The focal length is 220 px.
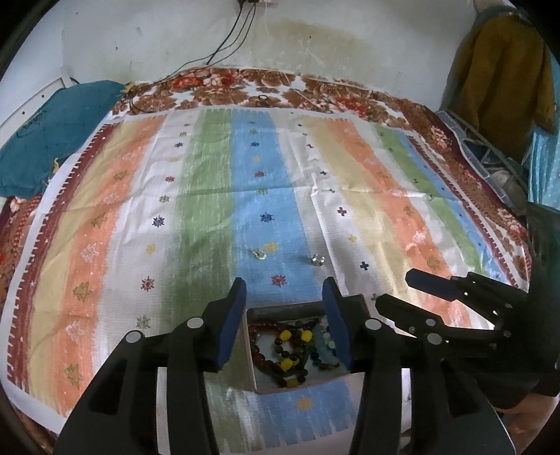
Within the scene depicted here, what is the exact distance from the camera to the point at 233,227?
0.346m

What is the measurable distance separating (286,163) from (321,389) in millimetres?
434

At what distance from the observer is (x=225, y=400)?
183mm

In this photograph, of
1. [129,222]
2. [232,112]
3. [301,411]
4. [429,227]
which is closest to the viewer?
[301,411]

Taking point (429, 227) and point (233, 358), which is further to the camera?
point (429, 227)

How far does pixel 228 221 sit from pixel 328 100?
0.708 m

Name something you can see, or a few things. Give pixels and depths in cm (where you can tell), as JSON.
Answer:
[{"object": "back wall", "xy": [231, 39]}, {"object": "small metal tin", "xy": [253, 364]}, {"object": "teal pillow", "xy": [53, 133]}, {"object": "striped cloth", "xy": [210, 210], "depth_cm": 35.9}]

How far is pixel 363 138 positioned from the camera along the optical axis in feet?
2.095

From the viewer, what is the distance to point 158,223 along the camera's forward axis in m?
0.320

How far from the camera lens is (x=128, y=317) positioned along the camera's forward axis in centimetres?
21.4

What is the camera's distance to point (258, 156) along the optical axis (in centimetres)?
47.0

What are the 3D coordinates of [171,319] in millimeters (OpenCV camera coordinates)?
(-143, 111, 230)

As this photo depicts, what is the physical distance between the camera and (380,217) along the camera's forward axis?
0.412m

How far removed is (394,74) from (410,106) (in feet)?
0.657

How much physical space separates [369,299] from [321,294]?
0.077 metres

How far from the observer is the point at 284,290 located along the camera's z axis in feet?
0.963

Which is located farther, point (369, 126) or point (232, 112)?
point (369, 126)

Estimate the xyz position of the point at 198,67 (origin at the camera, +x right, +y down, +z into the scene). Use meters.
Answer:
(-0.364, -0.703, 0.674)
